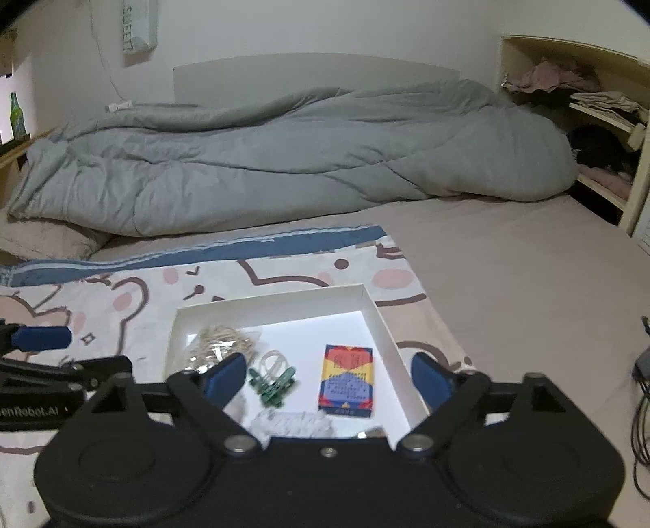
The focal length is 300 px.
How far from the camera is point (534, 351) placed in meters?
0.387

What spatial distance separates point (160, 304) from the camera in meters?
0.441

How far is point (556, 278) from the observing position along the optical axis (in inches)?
20.46

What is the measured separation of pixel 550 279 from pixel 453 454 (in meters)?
0.642

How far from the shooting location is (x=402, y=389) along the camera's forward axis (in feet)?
1.073

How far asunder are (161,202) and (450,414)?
0.724 m

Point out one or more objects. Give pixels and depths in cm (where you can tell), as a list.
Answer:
- white shallow box (284, 298): 41.8 cm
- green bottle (16, 116)
- colourful card box (347, 380): 33.9 cm
- grey duvet (283, 163): 67.0 cm

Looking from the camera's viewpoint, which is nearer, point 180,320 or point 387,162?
point 180,320

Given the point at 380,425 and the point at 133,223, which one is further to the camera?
the point at 133,223

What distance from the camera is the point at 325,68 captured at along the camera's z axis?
941 millimetres

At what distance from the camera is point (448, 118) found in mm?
865

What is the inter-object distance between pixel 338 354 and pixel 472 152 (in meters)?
0.717

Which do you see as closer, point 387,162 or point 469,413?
point 469,413

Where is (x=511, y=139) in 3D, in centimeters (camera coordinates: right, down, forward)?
(58.6, -46.5, 78.0)

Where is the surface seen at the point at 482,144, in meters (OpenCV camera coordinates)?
(0.456, -0.417, 0.768)

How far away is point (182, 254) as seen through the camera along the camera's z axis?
21.67 inches

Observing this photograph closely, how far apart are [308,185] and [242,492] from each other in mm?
687

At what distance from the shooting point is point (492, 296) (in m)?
0.486
